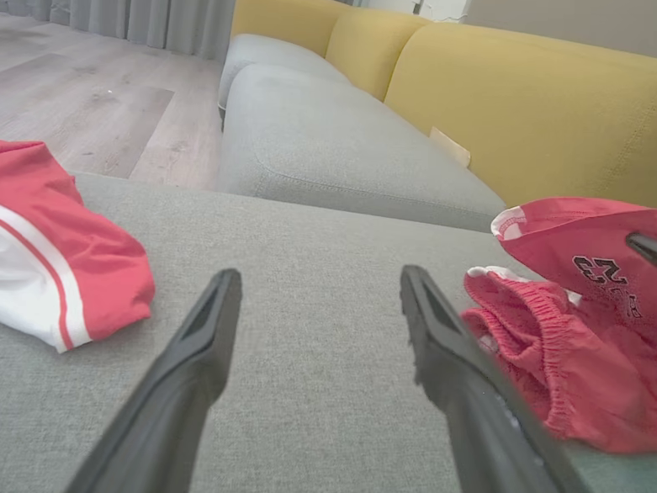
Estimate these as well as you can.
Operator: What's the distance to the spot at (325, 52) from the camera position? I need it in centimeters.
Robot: 274.8 centimeters.
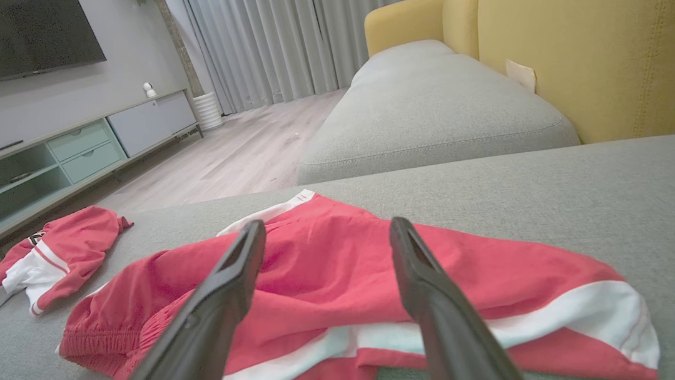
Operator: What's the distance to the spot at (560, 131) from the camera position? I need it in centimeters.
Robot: 56.6 centimeters.
